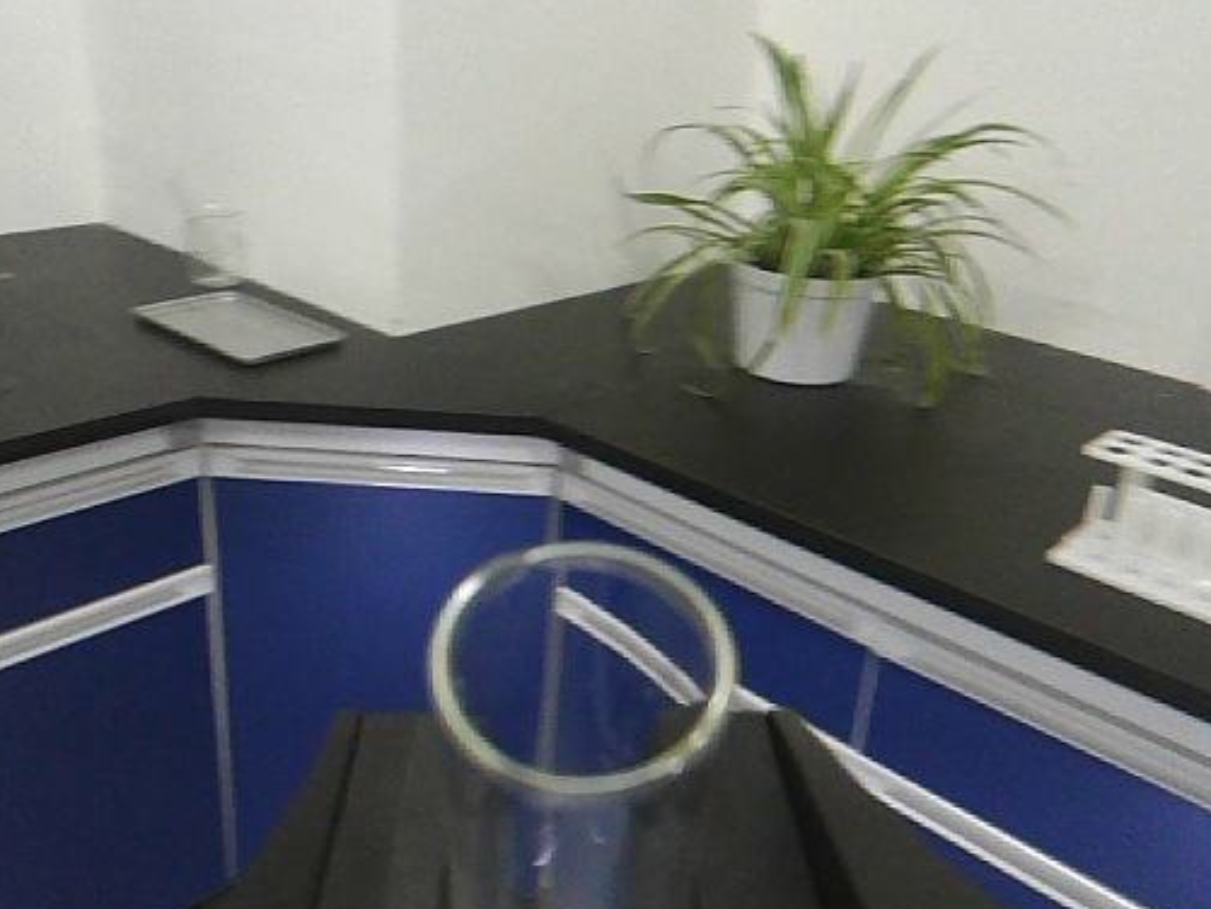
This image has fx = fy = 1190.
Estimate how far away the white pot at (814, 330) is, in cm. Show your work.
Physical span ≈ 14.6 cm
Edge pixels: (734, 321), (864, 336)
Apparent span = √((864 − 734)² + (336 − 321)²) = 131 px
Depth = focal length × physical span / apparent span = 1190 × 14.6 / 131 = 132.6 cm
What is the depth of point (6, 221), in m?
1.74
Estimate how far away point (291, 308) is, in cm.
149.7
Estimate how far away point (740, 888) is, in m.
0.09
